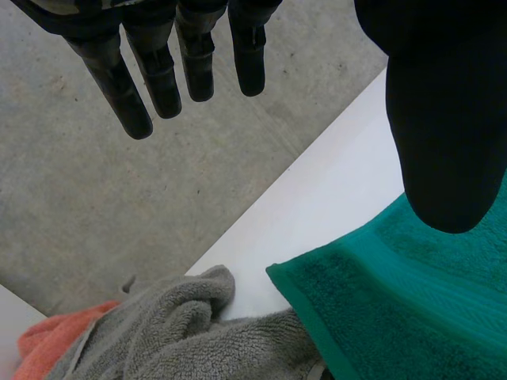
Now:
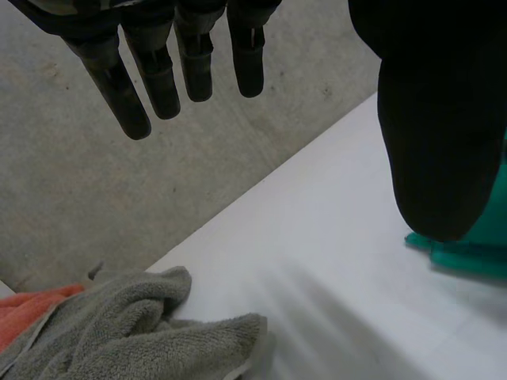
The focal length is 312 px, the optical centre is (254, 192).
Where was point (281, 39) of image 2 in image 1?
[287, 20]
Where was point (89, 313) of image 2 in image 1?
[132, 322]
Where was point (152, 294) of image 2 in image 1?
[198, 294]
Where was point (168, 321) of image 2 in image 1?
[219, 322]
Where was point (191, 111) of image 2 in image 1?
[204, 106]
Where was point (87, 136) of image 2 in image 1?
[102, 146]
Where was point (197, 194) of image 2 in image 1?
[222, 192]
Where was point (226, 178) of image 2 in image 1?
[249, 172]
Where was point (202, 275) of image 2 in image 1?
[245, 272]
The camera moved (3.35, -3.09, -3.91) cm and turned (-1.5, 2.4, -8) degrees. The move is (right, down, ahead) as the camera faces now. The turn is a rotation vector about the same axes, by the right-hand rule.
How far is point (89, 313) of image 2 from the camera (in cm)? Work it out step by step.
Match in image 1: (132, 322)
Lens distortion: small
Corrected for the turn = (132, 322) rotated by (1.5, -2.4, 8) degrees = (101, 296)
Shift in y = 296 - 313 = -17 px
Pixels from centre = 296 - 192 = 104 px
Depth = (focal length * move down - pixels from centre * move ahead) / shift = (312 * (-3.09) - 104 * (-3.91)) / (-17) = (-964.08 - (-406.64)) / (-17) = -557.44 / (-17) = 32.8 cm
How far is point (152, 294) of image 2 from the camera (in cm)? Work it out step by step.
Match in image 1: (198, 294)
Lens distortion: small
Corrected for the turn = (198, 294) rotated by (1.5, -2.4, 8) degrees = (172, 276)
Shift in x = 172 - 152 = 20 px
Pixels from centre = 172 - 254 = -82 px
Depth = (focal length * move right - pixels from centre * move ahead) / shift = (312 * 3.35 - (-82) * (-3.91)) / 20 = (1045.2 - 320.62) / 20 = 724.58 / 20 = 36.2 cm
